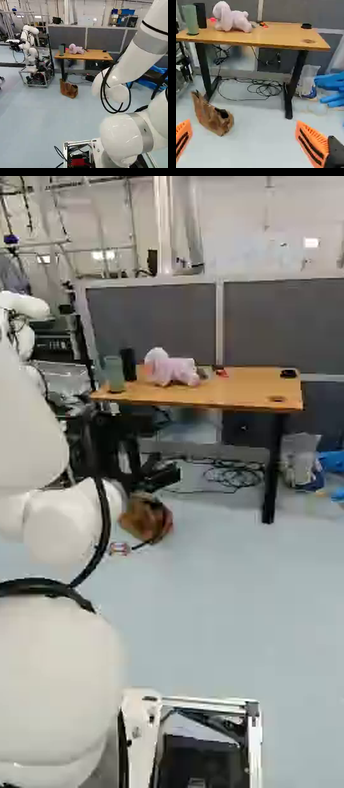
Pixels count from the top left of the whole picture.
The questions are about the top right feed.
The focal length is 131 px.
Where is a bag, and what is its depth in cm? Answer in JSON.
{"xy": [212, 116], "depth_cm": 102.5}
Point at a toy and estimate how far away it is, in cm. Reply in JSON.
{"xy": [230, 16], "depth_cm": 93.6}
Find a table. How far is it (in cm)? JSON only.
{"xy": [282, 39], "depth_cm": 89.5}
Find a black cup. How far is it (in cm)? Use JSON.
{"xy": [201, 16], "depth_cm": 99.8}
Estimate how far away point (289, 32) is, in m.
1.018
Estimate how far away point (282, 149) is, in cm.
104.2
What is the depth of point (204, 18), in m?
1.030
